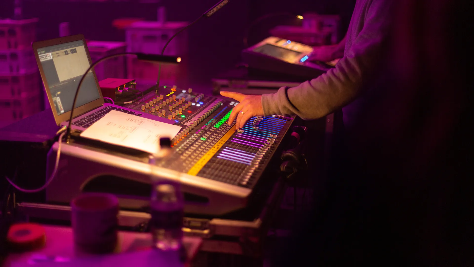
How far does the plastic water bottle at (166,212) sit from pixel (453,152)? roughly 72 cm
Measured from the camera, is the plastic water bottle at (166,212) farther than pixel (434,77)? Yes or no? no
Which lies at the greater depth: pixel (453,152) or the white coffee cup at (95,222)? The more distant is pixel (453,152).
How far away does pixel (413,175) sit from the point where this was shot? The depth is 145 cm.
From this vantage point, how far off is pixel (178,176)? Approximately 128 cm.
